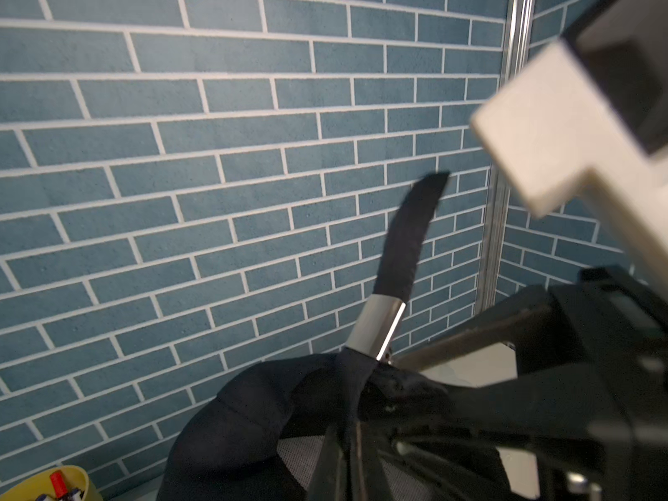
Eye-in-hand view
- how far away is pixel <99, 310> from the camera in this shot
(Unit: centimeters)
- ~37.7 centimeters
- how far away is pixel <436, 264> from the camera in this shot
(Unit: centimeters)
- ~65.7 centimeters
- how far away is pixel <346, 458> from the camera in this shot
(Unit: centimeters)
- ~7.6 centimeters
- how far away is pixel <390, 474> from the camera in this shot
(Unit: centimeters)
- ~10.7 centimeters
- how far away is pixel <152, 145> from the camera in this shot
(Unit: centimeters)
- ~36.1 centimeters
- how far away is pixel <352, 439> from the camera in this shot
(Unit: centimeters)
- ~7.8 centimeters
